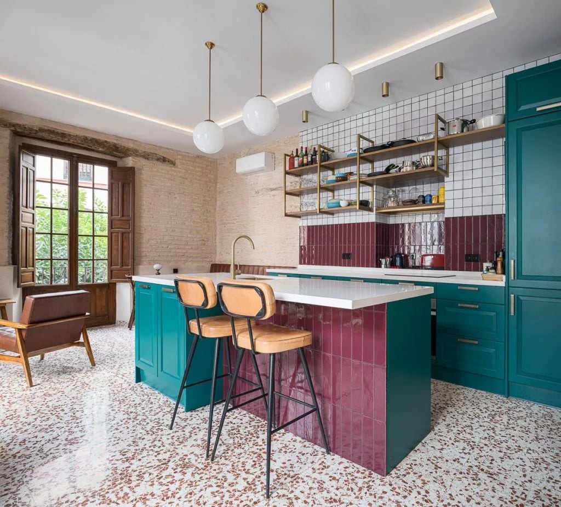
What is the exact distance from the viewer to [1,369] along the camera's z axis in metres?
3.73

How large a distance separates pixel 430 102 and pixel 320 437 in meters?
3.82

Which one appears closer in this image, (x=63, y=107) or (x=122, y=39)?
(x=122, y=39)

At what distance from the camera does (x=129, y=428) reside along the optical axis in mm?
2471

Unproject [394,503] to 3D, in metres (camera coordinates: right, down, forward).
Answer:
(0.56, 1.23, 1.72)

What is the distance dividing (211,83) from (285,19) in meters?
1.53

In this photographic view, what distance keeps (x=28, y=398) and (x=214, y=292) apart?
2.15 m

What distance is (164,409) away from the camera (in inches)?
109

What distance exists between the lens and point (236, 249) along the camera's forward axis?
22.6 ft

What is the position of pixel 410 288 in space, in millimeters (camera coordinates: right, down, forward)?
(812, 219, 2186)

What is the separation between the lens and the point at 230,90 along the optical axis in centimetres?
457

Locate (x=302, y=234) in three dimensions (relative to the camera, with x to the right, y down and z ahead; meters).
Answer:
(0.34, -0.31, 5.58)

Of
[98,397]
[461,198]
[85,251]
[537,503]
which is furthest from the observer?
[85,251]

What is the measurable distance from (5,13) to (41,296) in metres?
2.54

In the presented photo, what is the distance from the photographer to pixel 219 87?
14.8 feet

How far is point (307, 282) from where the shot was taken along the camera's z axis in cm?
266

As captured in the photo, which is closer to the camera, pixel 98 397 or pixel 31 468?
pixel 31 468

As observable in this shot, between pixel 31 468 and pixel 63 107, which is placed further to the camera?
pixel 63 107

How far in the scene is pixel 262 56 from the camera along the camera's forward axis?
3518 mm

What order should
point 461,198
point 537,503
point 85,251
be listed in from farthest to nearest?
point 85,251
point 461,198
point 537,503

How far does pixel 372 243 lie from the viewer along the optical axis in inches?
180

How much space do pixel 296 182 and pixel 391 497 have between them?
185 inches

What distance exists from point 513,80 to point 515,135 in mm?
471
